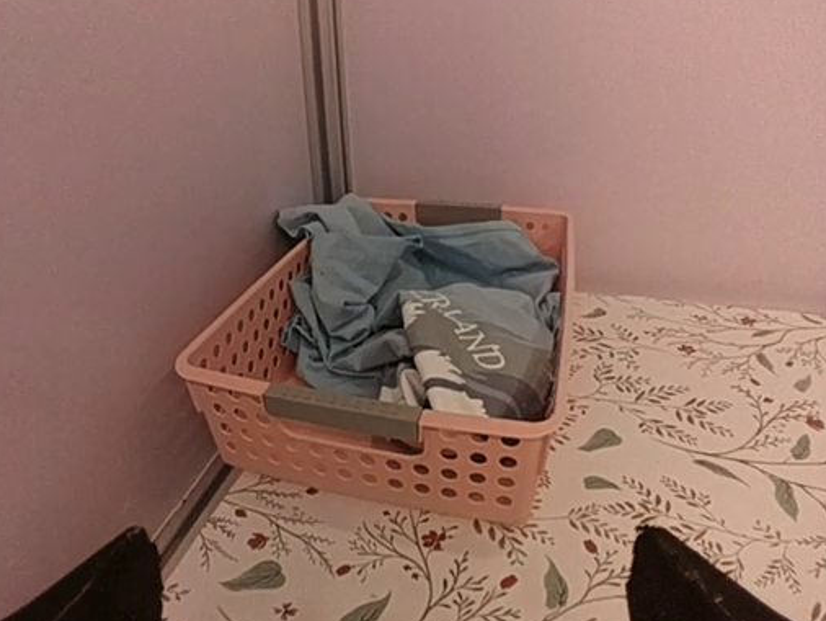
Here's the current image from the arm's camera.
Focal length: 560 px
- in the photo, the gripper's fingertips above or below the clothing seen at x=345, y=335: below
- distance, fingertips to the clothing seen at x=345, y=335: 30 centimetres
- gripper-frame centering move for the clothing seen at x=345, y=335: left 4 centimetres; down 12 centimetres
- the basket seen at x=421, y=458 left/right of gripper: right
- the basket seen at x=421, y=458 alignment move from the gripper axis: right 1 centimetre; down 11 centimetres
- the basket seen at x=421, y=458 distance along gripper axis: 14 centimetres
